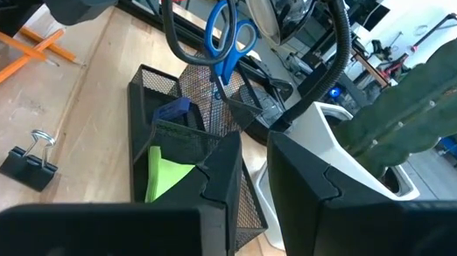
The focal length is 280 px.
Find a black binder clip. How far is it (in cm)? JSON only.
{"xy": [28, 169], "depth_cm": 20.1}
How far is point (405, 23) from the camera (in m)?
4.401
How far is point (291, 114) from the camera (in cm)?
47.2
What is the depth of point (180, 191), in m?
0.062
